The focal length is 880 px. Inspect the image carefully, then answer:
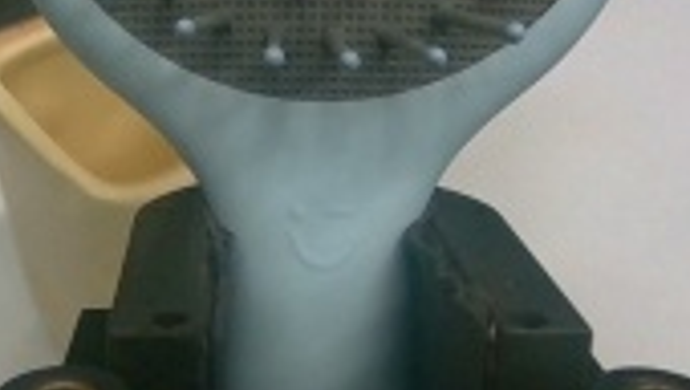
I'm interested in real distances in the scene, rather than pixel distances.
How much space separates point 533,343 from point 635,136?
0.37m

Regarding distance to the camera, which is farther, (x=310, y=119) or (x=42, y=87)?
(x=42, y=87)

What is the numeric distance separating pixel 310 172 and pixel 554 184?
1.045 ft

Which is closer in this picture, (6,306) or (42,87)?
(42,87)

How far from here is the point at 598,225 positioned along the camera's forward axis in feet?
1.23

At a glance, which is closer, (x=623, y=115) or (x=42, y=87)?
(x=42, y=87)

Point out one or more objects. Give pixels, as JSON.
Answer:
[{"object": "cream cup", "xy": [66, 160]}]

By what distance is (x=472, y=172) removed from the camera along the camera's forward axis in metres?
0.40

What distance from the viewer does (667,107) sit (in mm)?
436

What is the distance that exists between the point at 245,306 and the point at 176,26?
29mm

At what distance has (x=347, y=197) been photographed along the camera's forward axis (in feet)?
0.29

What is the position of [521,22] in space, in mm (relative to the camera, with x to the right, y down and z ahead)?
(16, -16, 87)

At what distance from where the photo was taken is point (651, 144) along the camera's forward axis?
41.6cm

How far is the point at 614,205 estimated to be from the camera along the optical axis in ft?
1.26

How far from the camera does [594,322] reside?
1.107 ft

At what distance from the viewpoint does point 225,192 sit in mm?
88

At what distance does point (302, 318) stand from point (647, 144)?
0.36 meters

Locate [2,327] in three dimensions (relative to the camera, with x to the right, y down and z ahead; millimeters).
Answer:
(-127, 49, 311)
